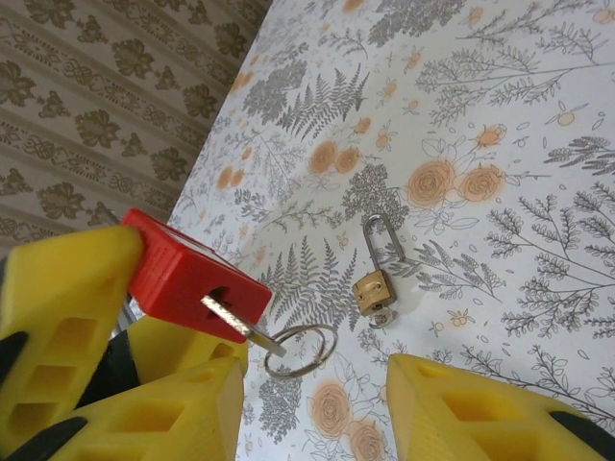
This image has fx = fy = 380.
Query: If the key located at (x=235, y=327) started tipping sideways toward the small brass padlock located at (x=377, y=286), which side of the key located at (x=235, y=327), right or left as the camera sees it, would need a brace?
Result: Right.
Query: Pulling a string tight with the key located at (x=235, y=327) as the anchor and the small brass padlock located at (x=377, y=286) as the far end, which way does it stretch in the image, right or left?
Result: Right.
